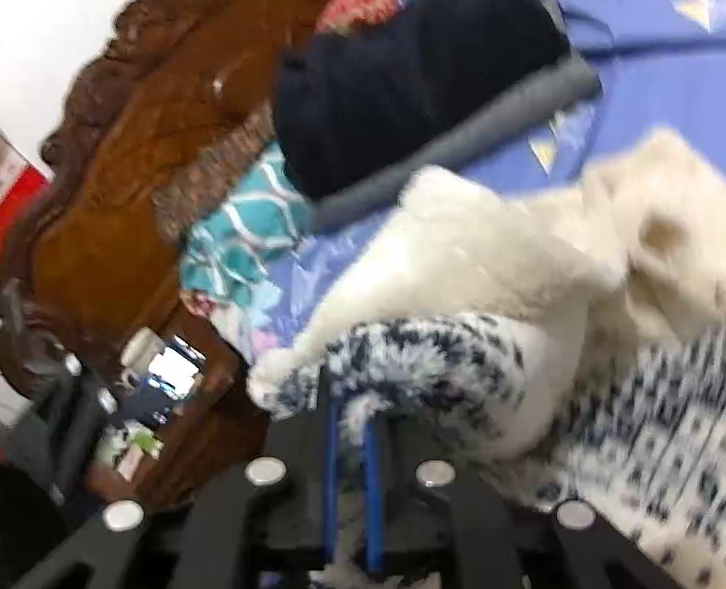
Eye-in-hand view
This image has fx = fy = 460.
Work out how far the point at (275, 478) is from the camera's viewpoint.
Maybe 7.9 centimetres.
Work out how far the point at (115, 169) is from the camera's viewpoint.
Maybe 89.6 centimetres.
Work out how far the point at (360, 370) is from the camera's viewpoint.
Maybe 11.8 centimetres.
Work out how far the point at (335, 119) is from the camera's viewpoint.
Maybe 56.8 centimetres.
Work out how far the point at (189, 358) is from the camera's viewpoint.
Maybe 77.1 centimetres.
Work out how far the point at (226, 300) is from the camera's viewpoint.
Maybe 74.3 centimetres.
